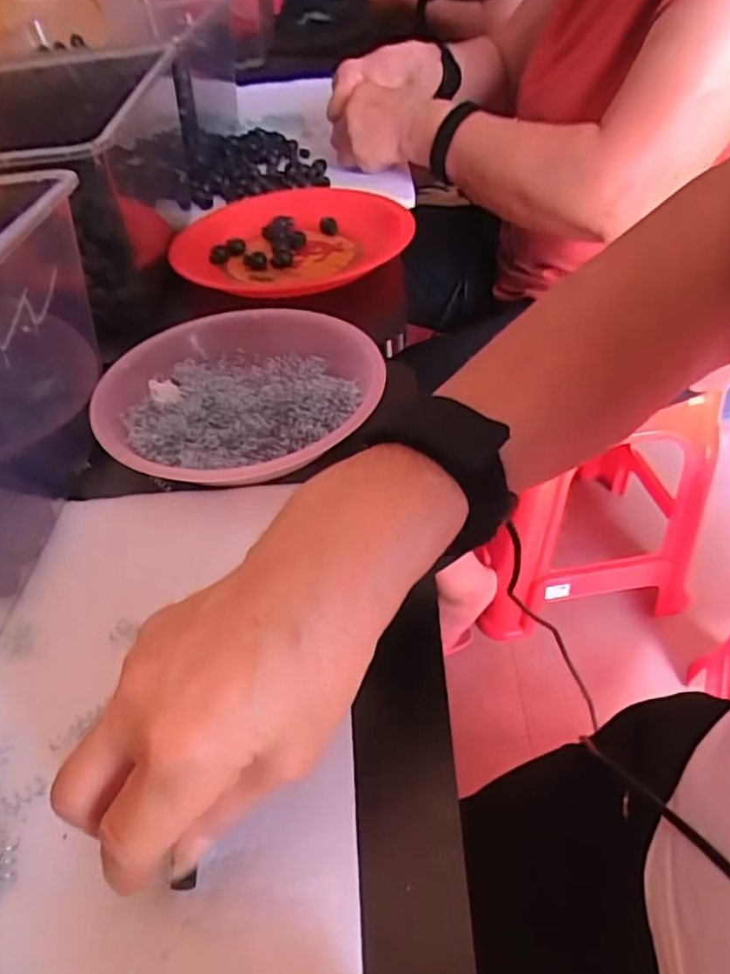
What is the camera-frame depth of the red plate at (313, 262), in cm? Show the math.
Edge pixels: (167, 260), (414, 226)
Real size across the line of sight ~ 24.0 cm
Size in the image = sqrt((414 - 167)**2 + (260 - 226)**2) = 249 px
Focal length ~ 630 px
Distance from the camera = focal length * real size / size in the image = 630 * 24.0 / 249 = 60.7 cm
